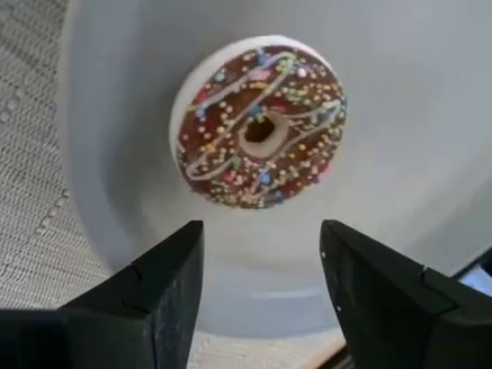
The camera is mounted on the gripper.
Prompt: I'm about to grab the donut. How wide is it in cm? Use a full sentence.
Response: The breadth of the donut is about 4.8 centimeters.

